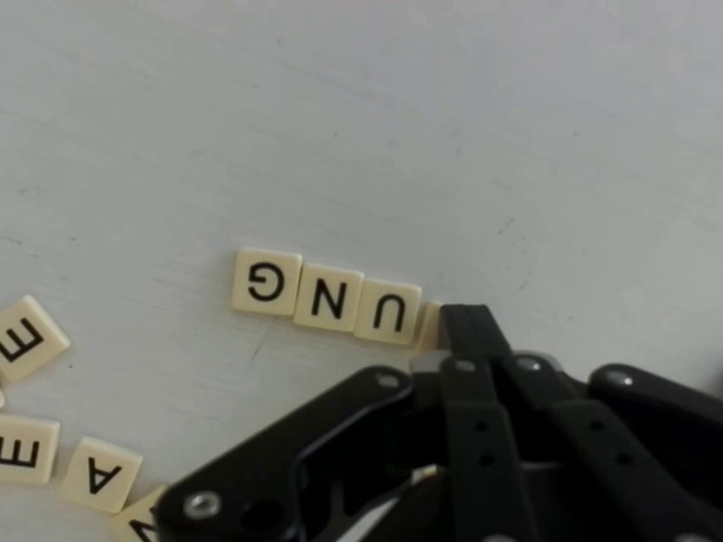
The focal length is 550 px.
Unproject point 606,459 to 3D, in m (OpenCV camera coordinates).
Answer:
(0.039, 0.030, 0.088)

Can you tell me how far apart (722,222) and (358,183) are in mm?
126

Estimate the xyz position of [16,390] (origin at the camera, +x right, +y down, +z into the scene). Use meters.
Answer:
(-0.100, 0.035, 0.161)

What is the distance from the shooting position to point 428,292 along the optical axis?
17.6cm

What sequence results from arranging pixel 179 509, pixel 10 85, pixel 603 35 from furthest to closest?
pixel 603 35
pixel 10 85
pixel 179 509

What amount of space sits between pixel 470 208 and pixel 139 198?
0.099 m

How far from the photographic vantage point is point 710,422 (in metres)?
0.104

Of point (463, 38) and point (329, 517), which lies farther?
point (463, 38)

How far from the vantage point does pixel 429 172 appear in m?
0.171

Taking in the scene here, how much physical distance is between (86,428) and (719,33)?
235mm

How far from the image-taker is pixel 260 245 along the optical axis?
16.7 cm

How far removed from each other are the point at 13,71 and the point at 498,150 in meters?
0.140

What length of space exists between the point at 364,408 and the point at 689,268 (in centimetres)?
14.0

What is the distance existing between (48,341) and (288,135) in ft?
0.295

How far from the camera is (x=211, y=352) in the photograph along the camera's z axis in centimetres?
16.8

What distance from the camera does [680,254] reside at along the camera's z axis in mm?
187

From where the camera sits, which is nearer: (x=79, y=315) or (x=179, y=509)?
(x=179, y=509)

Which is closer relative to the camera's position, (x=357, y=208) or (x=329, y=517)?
(x=329, y=517)

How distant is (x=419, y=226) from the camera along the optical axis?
17.3 centimetres

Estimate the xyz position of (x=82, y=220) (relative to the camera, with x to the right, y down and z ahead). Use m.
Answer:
(-0.079, -0.014, 0.158)

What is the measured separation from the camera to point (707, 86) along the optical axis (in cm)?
18.1

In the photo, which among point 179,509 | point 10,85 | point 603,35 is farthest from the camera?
point 603,35

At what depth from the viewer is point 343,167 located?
0.167 metres
